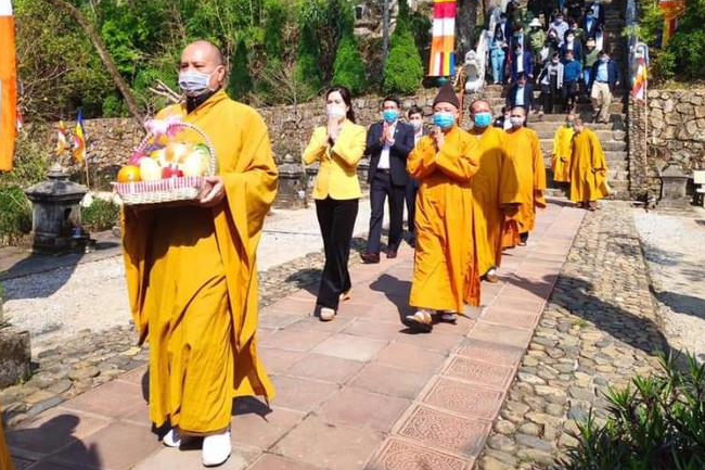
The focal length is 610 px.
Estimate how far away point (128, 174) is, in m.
2.559
